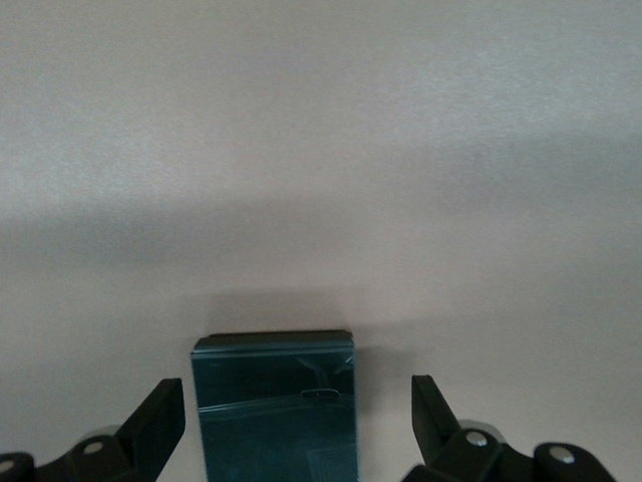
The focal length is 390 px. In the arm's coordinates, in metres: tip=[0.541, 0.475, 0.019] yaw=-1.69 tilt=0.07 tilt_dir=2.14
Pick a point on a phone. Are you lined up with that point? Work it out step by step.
Phone: pixel (276, 401)
Going straight down, the gripper lands at: (297, 384)
Error right in the picture: about -0.008 m
Error up in the picture: about -0.003 m
Picture right, in the arm's axes = (cos(yaw), sin(yaw)) = (cos(-1.69), sin(-1.69)) = (-0.119, -0.993)
Picture up, in the arm's axes = (-sin(yaw), cos(yaw)) = (0.993, -0.119)
Move = error right * picture right + error up * picture up = -0.008 * (-0.119, -0.993) + (-0.003) * (0.993, -0.119) = (-0.002, 0.008) m
New position = tip + move = (0.541, 0.475) + (-0.002, 0.008) = (0.539, 0.483) m
Distance to move = sqrt((-0.002)^2 + 0.008^2) = 0.008 m
Lined up (within 0.02 m)? 0.008 < 0.02, so yes
